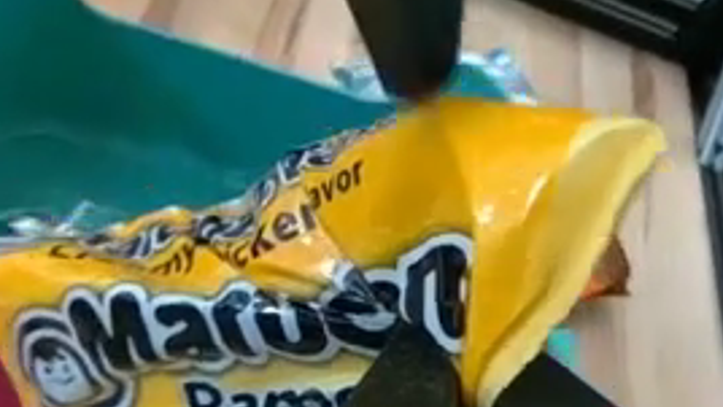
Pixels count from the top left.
[request] Which has more distance from the camera: pixel (352,211) or pixel (176,163)?
[reply] pixel (176,163)
[request] Which is further off, pixel (678,222) or the yellow ramen pack near (273,305)?
[reply] pixel (678,222)
[request] How far into the scene is pixel (31,324), counting from the camera?
[reply] 13.1 centimeters
